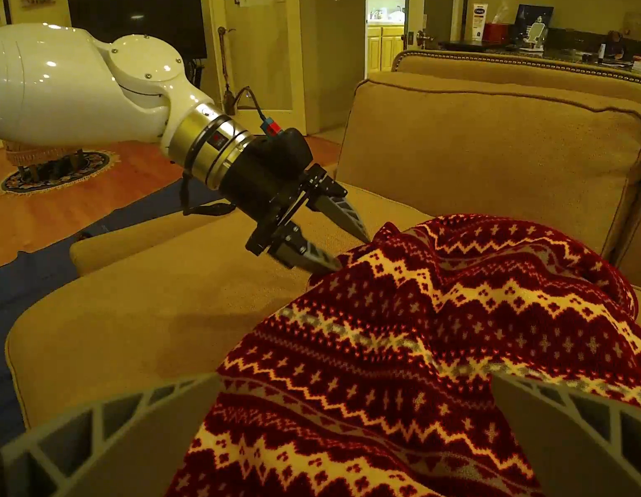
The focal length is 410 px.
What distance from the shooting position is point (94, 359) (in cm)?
46.6

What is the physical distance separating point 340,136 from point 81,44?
11.418 feet

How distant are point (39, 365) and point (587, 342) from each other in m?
0.59

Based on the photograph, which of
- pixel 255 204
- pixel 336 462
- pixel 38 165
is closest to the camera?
pixel 336 462

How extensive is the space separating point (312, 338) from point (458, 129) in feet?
1.86

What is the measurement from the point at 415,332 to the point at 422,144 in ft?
1.89

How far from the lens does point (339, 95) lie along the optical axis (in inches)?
154.36

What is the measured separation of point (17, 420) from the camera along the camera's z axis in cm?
114.3

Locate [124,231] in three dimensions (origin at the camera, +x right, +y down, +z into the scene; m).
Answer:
(-0.392, -0.036, 0.810)

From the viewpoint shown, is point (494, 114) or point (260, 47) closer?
point (494, 114)

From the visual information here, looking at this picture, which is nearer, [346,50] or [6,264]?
[6,264]

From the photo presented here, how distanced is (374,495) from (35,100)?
39.1 cm

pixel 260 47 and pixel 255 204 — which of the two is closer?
pixel 255 204

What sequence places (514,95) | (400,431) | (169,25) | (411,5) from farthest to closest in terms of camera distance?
(169,25), (411,5), (514,95), (400,431)

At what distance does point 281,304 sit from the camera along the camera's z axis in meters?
0.52

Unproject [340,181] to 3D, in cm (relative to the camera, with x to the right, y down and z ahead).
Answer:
(4.4, -16.2, 97.1)

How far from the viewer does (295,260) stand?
407 millimetres

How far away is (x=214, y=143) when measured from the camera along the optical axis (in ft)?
1.34

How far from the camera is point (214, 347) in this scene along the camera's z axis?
1.513ft

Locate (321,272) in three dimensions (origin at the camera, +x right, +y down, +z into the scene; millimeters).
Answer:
(0, 24, 415)

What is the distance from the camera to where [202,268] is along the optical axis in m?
0.61

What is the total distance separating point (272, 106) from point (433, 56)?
10.063 feet

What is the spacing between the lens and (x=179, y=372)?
43.4 cm
